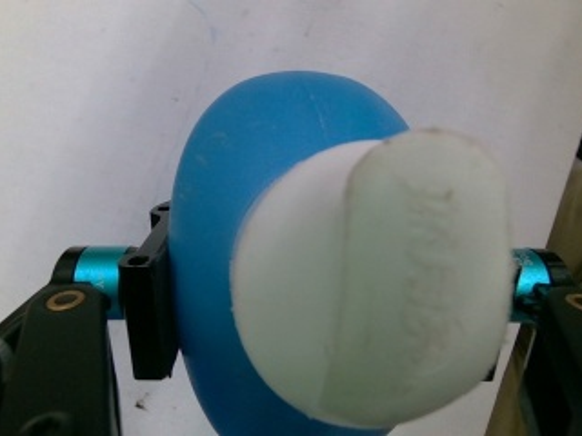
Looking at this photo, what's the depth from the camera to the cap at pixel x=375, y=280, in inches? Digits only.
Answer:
2.1
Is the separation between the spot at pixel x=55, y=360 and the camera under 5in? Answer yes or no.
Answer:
Yes
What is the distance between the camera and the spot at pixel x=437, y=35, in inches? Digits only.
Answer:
12.5
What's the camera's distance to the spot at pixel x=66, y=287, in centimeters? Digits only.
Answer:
7.5
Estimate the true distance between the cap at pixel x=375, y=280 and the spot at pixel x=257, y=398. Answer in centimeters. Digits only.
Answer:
4.2
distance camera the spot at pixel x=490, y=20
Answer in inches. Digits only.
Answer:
12.8
